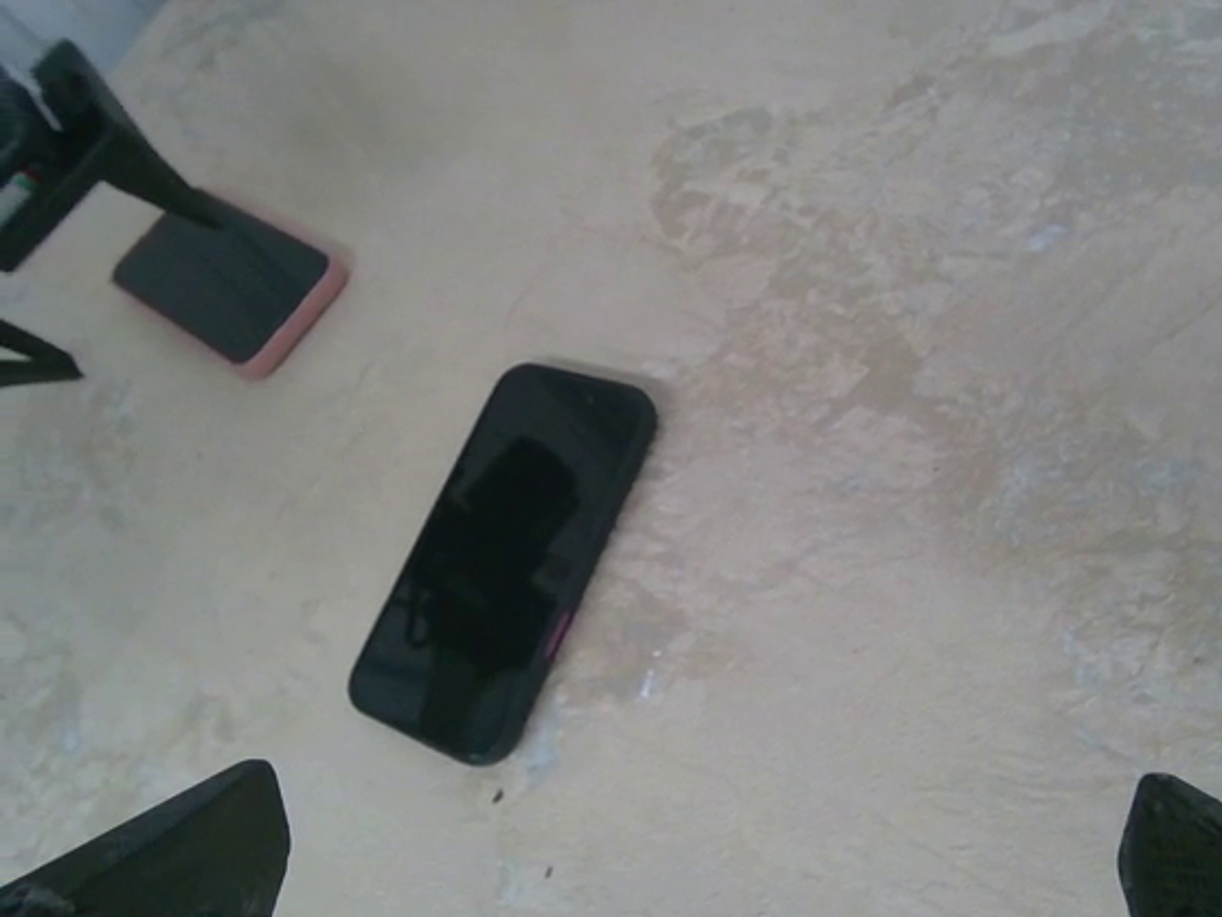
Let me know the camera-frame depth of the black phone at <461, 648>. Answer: Looking through the camera, the black phone at <461, 648> is about 0.314 metres away.
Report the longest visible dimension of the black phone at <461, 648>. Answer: The longest measurement of the black phone at <461, 648> is around 0.150 metres.
